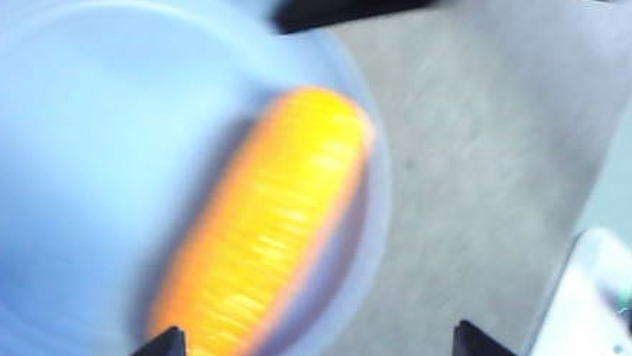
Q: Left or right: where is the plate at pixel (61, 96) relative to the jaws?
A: Easy: left.
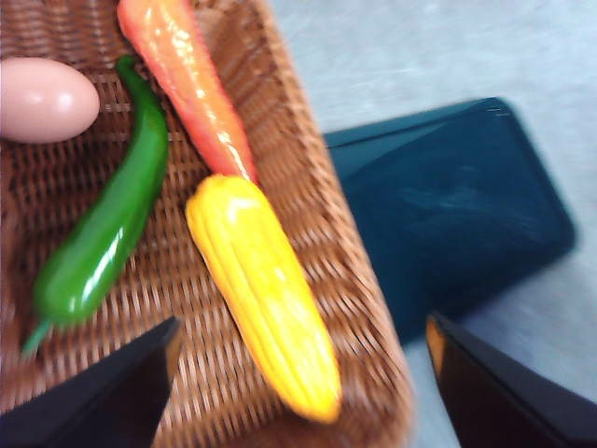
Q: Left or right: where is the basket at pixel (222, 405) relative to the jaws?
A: Easy: left.
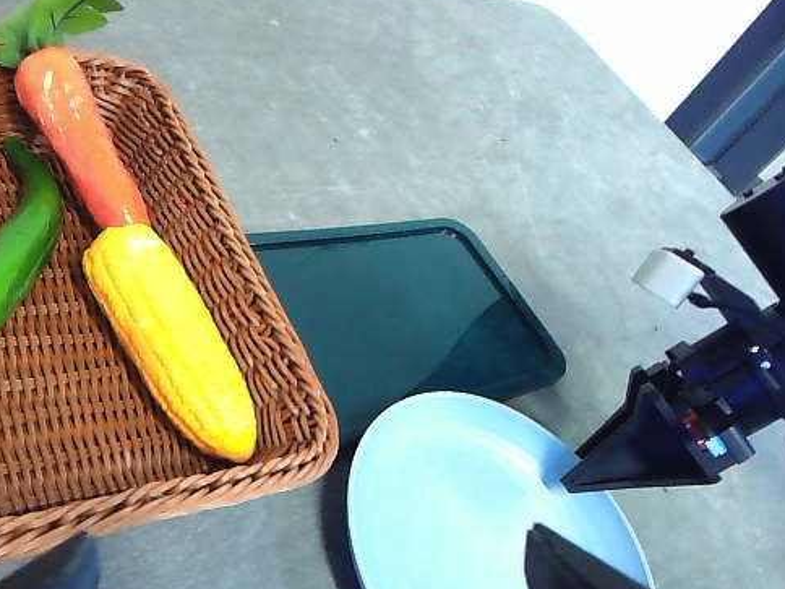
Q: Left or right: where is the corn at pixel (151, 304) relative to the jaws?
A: Easy: left.
